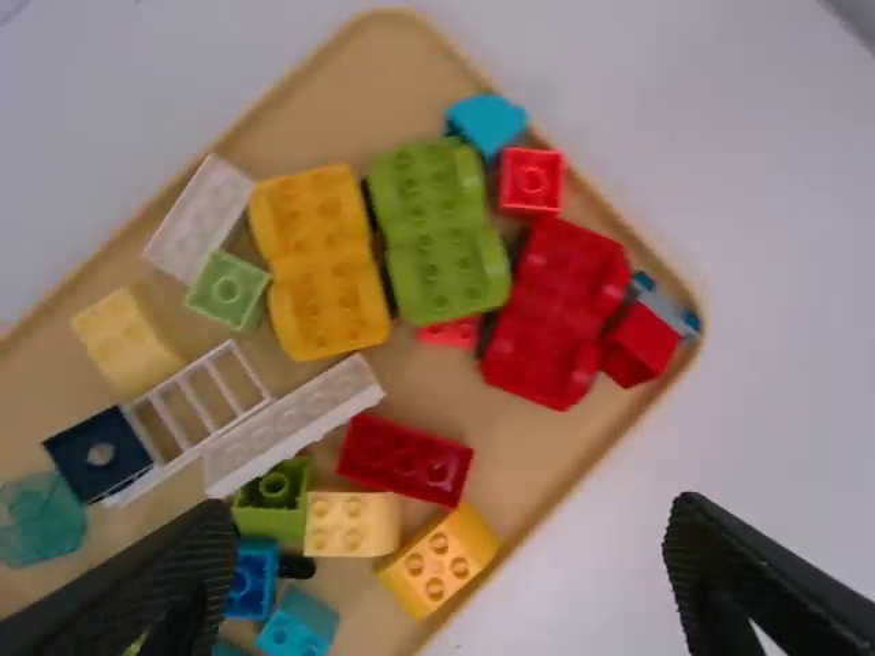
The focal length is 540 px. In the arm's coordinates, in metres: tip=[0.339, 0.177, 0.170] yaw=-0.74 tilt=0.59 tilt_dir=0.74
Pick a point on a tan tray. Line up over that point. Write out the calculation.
Tan tray: at (361, 89)
Going straight down, the gripper lands at: (428, 446)
Gap right in the image ≈ -0.038 m
Gap up in the image ≈ 0.198 m
Image right, in the arm's axes = (cos(yaw), sin(yaw)) = (cos(-0.74), sin(-0.74)) = (0.738, -0.674)
Image up, in the arm's axes = (-sin(yaw), cos(yaw)) = (0.674, 0.738)
Move = gap right · image right + gap up · image up = -0.038 · (0.738, -0.674) + 0.198 · (0.674, 0.738) = (0.105, 0.172) m
New position = tip + move = (0.339, 0.177) + (0.105, 0.172) = (0.444, 0.349) m
Distance to move = √(0.105² + 0.172²) = 0.202 m
Already lined up (within 0.02 m)? 0.202 ≥ 0.02, so no
